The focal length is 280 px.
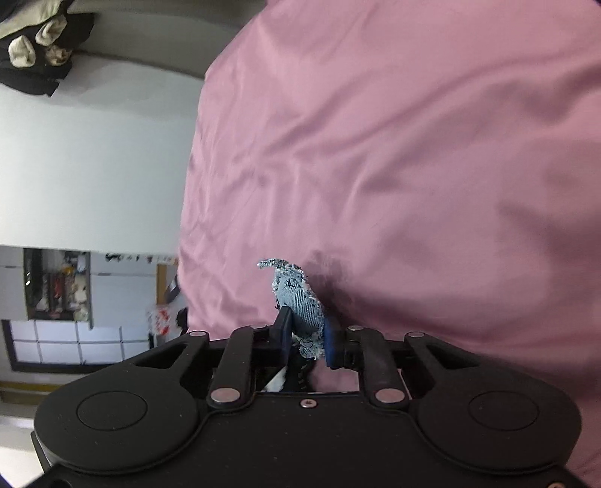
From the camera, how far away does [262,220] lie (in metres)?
0.22

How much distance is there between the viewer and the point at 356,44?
0.473 ft

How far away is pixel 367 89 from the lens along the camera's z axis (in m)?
0.14

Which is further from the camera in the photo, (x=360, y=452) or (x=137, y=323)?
(x=137, y=323)

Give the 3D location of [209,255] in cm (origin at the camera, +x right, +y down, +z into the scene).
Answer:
(-11.8, 0.9, 31.4)

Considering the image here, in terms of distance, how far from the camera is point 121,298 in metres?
2.01

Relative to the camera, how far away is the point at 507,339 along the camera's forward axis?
0.08 meters

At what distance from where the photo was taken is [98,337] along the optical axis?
219.3 cm

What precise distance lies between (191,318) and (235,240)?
7.33 inches

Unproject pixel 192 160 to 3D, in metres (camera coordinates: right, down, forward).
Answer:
(-0.176, -0.131, 0.380)

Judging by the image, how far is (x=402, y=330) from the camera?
122 millimetres

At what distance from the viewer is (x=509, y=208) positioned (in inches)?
3.28

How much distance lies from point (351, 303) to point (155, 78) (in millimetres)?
1465

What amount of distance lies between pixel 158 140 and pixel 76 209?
1.666 ft

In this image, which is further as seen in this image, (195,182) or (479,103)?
(195,182)

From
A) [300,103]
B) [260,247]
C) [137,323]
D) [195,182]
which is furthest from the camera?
[137,323]

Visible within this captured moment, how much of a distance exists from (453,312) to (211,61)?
1395 millimetres

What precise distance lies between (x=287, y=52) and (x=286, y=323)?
218mm

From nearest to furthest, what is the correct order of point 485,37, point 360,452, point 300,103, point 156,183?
point 360,452 < point 485,37 < point 300,103 < point 156,183

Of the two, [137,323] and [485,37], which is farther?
[137,323]

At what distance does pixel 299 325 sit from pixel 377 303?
0.04 m

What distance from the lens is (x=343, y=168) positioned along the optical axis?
0.15 m

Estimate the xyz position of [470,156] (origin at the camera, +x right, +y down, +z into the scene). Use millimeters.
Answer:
(65, -37, 96)
